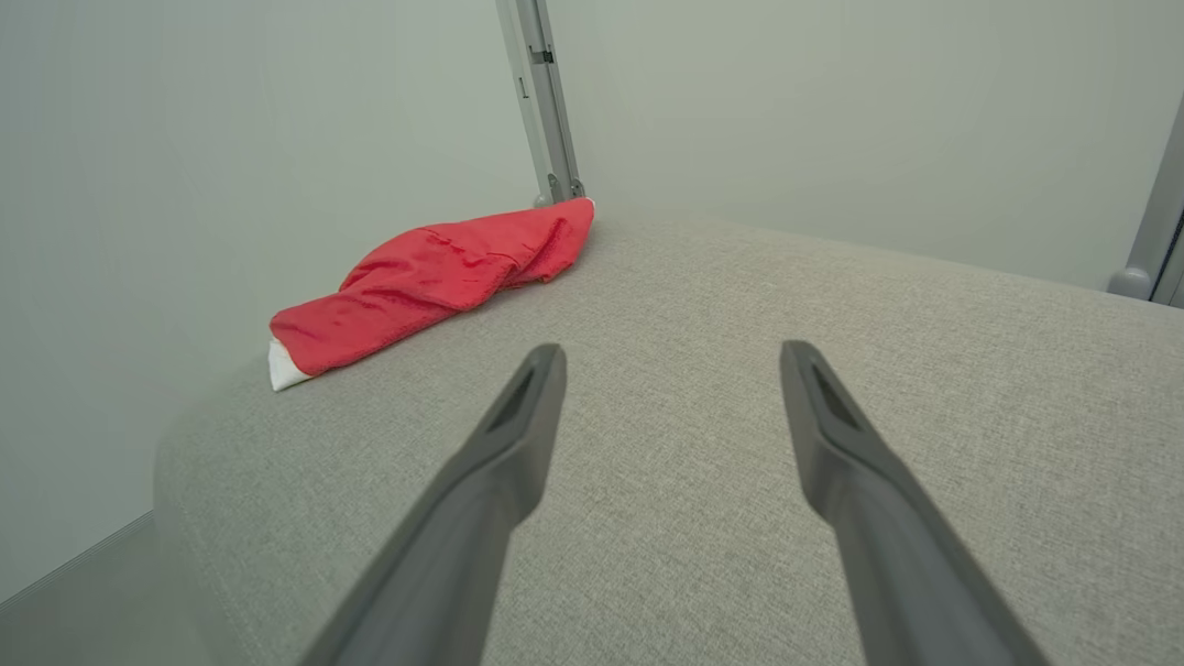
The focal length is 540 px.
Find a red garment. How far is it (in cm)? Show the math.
Pixel: (434, 279)
Edge pixels: (277, 341), (593, 207)
Apparent size = sqrt((593 - 277)^2 + (341 - 207)^2) = 343 px
True size: about 29.4 cm
Distance from the camera = focal length * true size / apparent size = 540 * 29.4 / 343 = 46.3 cm
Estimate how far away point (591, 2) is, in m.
0.94
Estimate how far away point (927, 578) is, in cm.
6.4
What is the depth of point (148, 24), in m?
0.59
